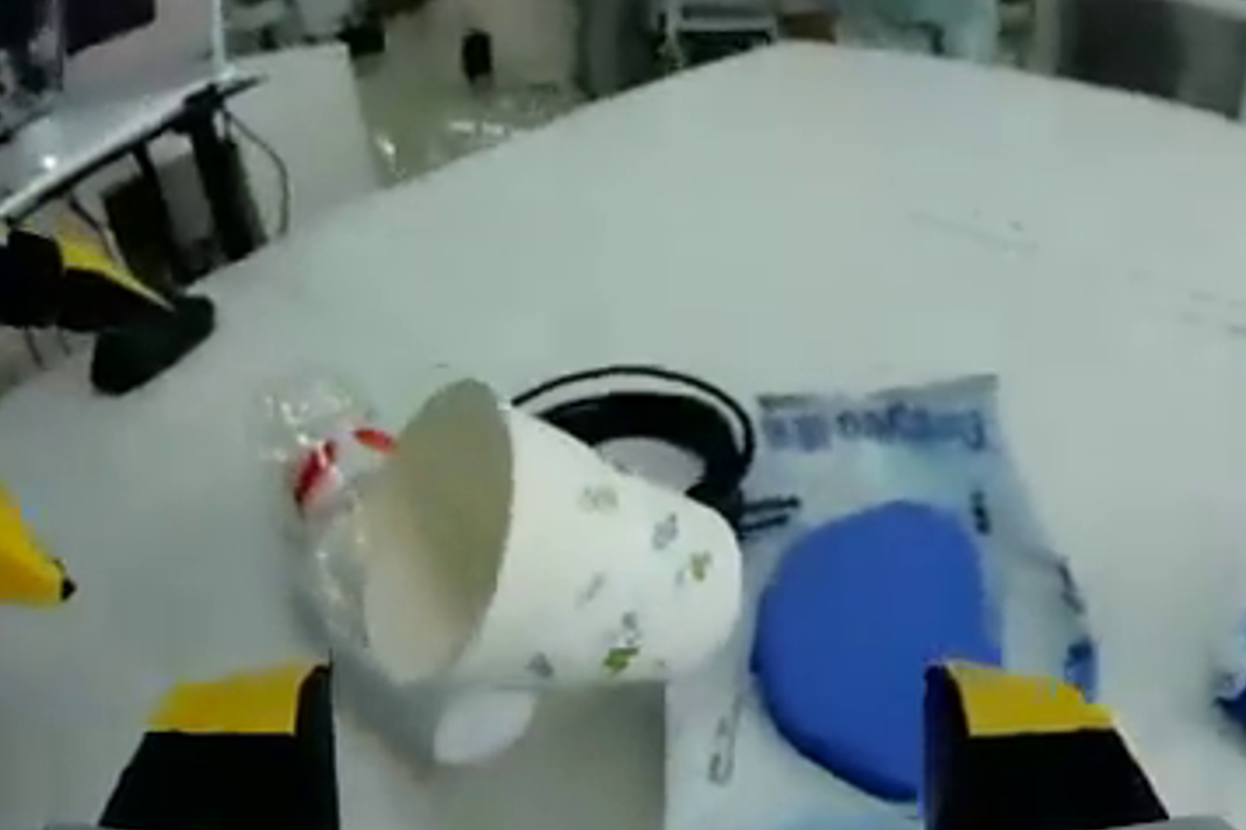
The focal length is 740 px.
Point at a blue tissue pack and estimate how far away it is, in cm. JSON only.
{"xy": [894, 509], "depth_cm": 24.3}
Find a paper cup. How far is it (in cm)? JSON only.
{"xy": [526, 562], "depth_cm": 13.9}
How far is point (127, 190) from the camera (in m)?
1.449
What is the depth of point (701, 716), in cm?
18.5
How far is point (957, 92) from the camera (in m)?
0.760
